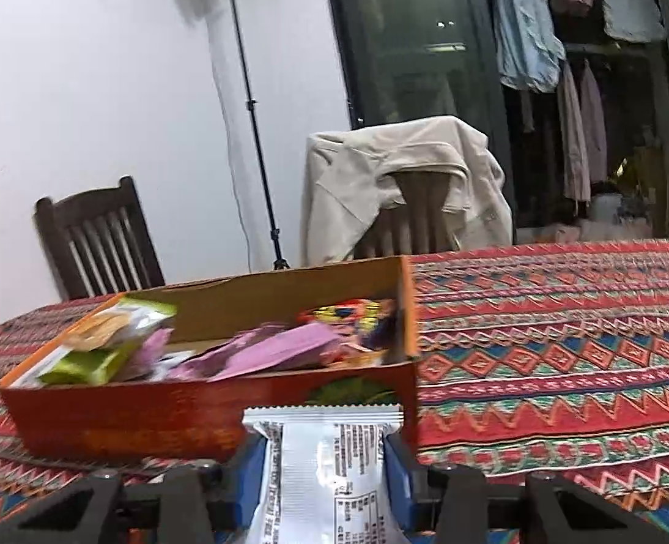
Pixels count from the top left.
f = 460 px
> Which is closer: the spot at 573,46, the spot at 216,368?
The spot at 216,368.
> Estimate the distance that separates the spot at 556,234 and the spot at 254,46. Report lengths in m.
2.5 m.
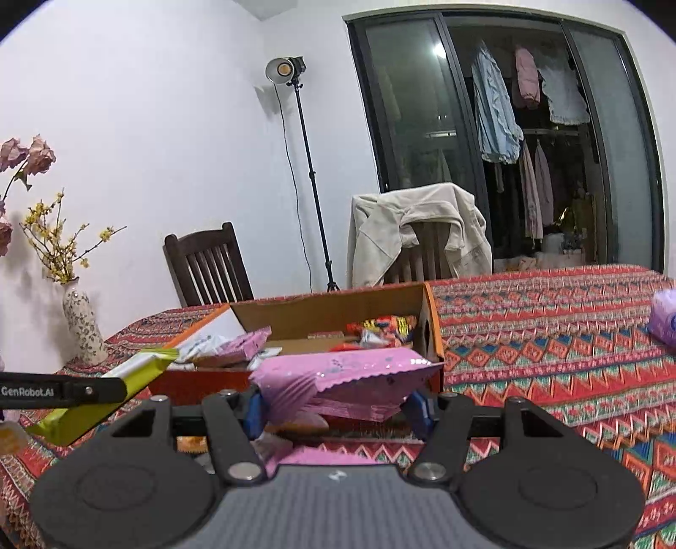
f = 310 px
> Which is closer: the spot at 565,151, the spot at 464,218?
The spot at 464,218.
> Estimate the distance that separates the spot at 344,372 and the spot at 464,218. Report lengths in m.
1.1 m.
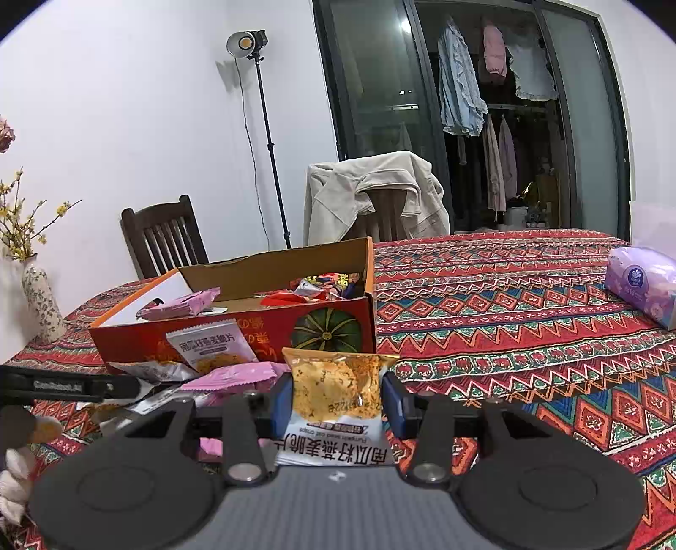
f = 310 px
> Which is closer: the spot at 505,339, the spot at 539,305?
The spot at 505,339.
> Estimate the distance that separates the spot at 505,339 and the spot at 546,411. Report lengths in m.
0.1 m.
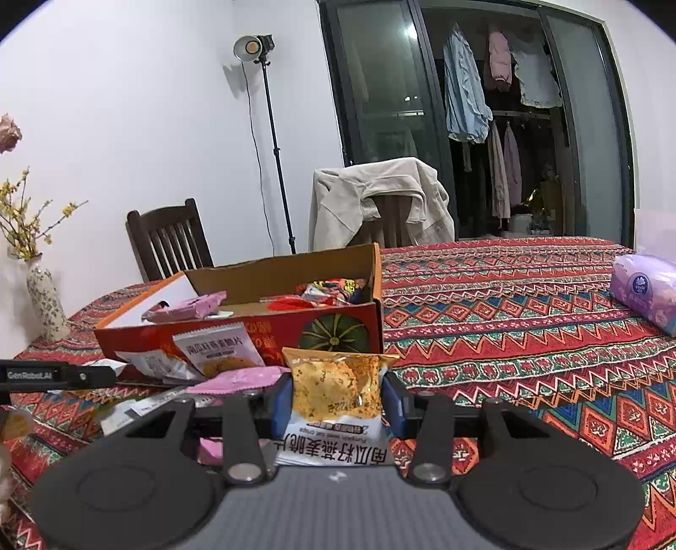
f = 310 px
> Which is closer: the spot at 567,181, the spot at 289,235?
The spot at 289,235.
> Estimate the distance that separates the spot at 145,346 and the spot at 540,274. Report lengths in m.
0.5 m.
